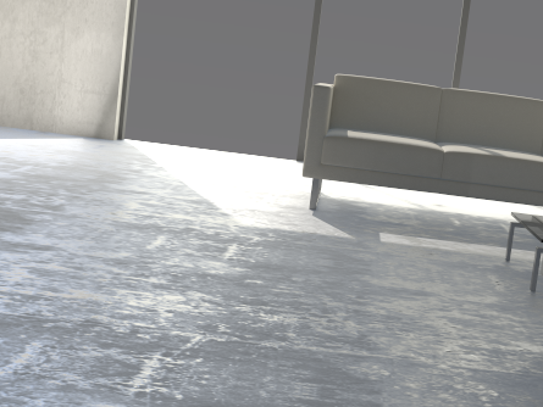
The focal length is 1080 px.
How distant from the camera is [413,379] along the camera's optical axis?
95.8 inches

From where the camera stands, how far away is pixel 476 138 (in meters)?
5.65

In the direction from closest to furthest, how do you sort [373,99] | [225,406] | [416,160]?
[225,406] → [416,160] → [373,99]

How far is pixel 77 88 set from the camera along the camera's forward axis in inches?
299

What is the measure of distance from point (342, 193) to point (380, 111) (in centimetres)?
58

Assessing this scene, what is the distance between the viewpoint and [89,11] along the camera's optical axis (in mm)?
7519

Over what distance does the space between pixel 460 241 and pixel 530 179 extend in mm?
624

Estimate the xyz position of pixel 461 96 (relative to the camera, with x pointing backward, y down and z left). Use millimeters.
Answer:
(-5630, -562, -1000)

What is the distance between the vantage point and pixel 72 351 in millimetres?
2390

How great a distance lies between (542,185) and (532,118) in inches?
26.5

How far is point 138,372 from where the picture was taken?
2.29 meters

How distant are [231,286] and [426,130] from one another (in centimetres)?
269

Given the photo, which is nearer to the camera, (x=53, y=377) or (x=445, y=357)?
(x=53, y=377)

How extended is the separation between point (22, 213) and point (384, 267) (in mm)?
1361

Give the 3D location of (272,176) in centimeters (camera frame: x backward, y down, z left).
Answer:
(-650, -16, -1)

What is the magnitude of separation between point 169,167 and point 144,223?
6.92 feet

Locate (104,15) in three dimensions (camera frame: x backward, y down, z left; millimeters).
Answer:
(-7514, -1275, 1120)

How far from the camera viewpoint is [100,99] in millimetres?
7582

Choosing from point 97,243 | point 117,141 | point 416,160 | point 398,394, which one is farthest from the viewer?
point 117,141

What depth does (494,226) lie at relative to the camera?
17.6ft

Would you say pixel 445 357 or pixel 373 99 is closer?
pixel 445 357

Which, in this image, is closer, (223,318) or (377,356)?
(377,356)

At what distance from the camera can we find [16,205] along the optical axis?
4.31 m
